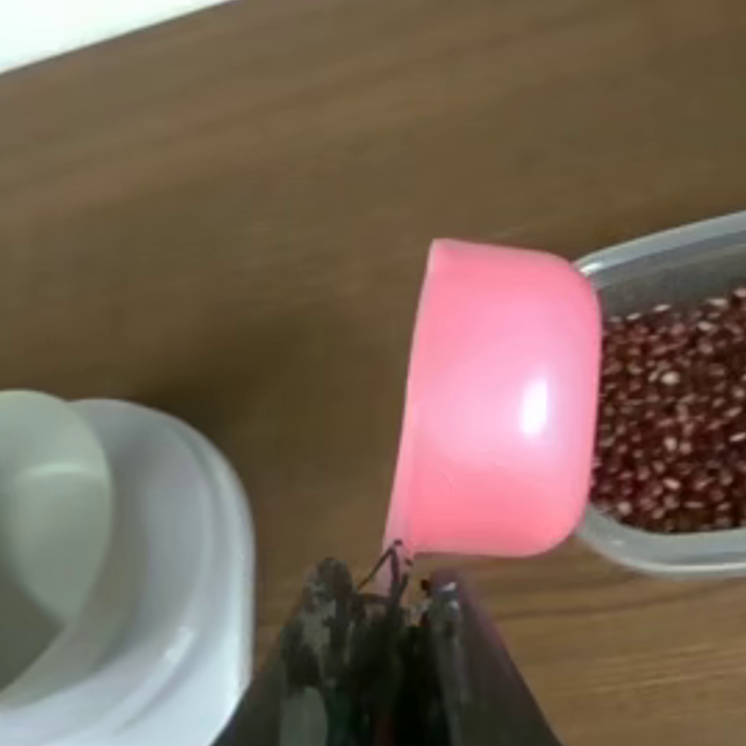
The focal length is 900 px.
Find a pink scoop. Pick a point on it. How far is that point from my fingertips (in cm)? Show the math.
Where the fingertips would meet: at (403, 612), depth: about 9.5 cm
Pink scoop: at (503, 370), depth: about 10.0 cm
Forward = object depth - fingertip depth = 10.0 - 9.5 = 0.5 cm
Right of the fingertips: about 1.1 cm
Down from the fingertips: about -2.5 cm
Total distance = sqrt(forward^2 + right^2 + down^2) = sqrt(0.5^2 + 1.1^2 + (-2.5)^2) = 2.8 cm
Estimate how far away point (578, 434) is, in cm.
10.2
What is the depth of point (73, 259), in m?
0.503
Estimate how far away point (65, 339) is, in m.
0.473
